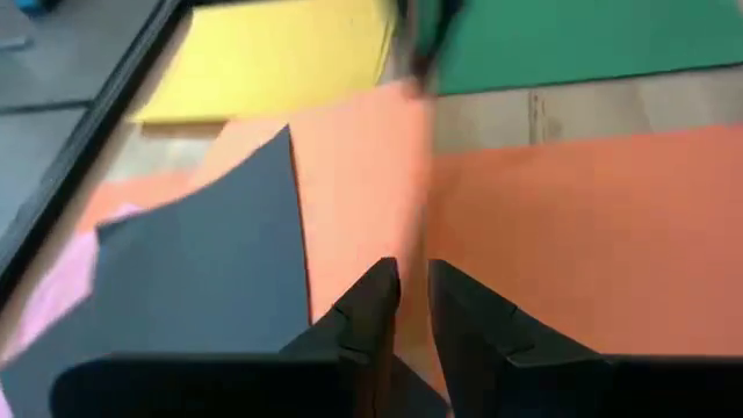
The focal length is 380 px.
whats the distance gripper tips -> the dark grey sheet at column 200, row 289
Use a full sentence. The gap from the gripper tips to the dark grey sheet at column 200, row 289 is around 10.4 inches.
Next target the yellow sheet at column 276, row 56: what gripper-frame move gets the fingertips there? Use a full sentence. Along the gripper's own axes, the yellow sheet at column 276, row 56 is offset from the fingertips by 5.3 inches to the left, 3.2 inches up and 16.3 inches forward.
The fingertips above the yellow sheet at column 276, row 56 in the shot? No.
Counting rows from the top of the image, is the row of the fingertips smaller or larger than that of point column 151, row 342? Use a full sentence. The row number is smaller for the fingertips.
